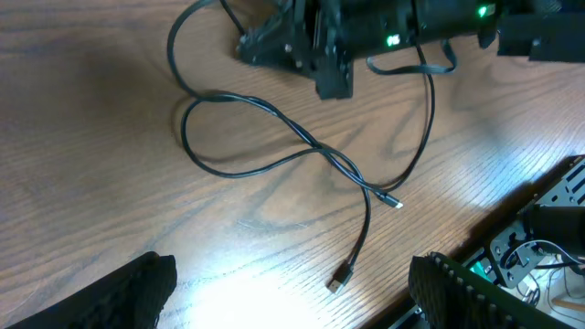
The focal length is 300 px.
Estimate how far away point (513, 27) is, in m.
0.17
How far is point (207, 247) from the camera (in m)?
0.28
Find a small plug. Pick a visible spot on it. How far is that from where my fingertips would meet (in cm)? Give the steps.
Where the fingertips would meet: at (291, 269), depth ≈ 9.5 cm
Small plug: at (342, 275), depth ≈ 32.4 cm
Forward = object depth - fingertip depth = 32.4 - 9.5 = 22.9 cm
Right of the fingertips ≈ 5.3 cm
Down from the fingertips ≈ 8.7 cm
Total distance = √(forward² + right² + down²) = √(22.9² + 5.3² + 8.7²) = 25.1 cm
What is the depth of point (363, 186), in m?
0.35
